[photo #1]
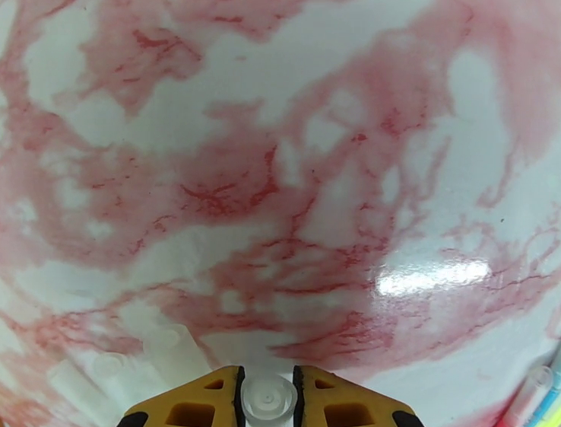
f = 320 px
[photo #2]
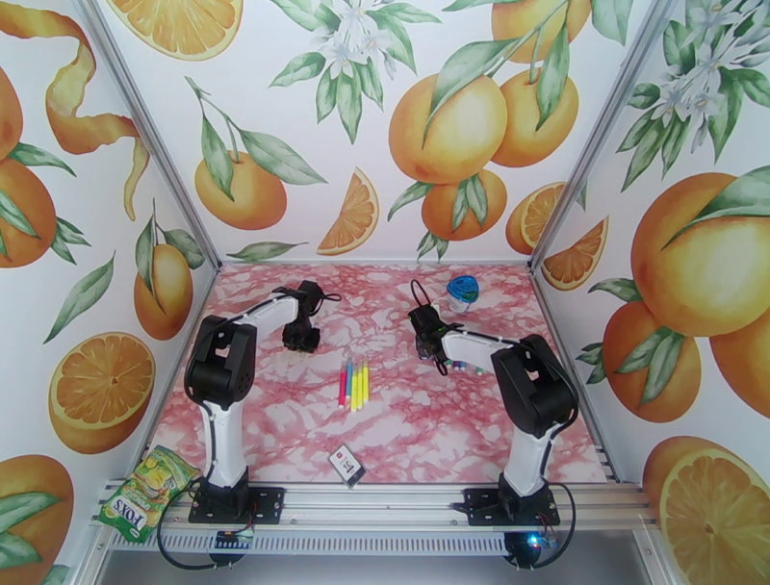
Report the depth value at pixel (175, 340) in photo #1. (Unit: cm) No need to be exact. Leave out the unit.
9
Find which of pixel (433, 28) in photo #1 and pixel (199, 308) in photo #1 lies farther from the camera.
pixel (199, 308) in photo #1
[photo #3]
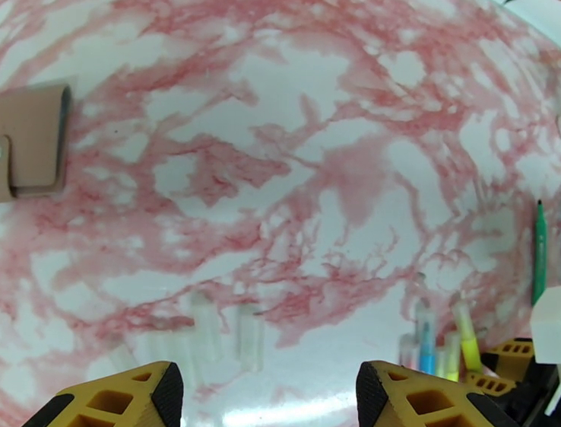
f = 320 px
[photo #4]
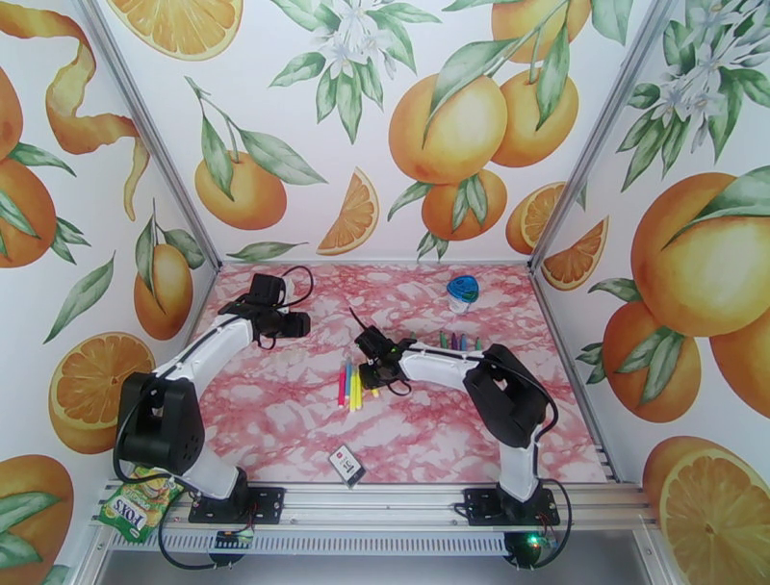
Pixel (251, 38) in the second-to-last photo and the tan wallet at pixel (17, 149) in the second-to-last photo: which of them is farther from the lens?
pixel (251, 38) in the second-to-last photo
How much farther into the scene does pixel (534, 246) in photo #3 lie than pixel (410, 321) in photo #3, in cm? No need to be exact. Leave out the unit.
4
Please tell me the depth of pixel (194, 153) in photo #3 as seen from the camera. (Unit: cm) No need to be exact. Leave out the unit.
20
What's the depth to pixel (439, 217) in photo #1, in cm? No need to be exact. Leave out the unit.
7
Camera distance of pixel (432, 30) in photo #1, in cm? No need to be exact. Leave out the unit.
6
